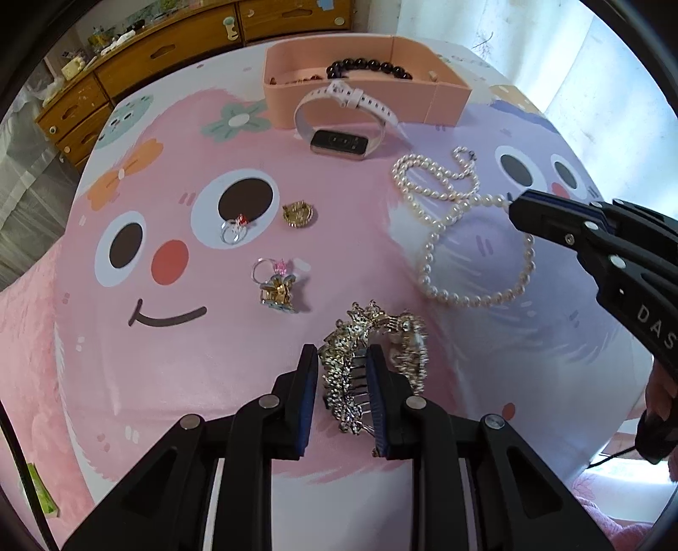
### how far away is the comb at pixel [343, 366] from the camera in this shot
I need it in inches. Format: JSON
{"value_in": 4.6}

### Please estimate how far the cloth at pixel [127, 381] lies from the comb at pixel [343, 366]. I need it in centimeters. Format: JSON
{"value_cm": 15.5}

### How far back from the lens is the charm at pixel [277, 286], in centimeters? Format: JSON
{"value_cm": 13.8}

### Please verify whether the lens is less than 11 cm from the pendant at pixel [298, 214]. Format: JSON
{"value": false}

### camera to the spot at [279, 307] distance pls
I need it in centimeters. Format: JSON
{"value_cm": 14.1}

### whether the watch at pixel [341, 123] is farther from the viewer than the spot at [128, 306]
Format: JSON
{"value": true}

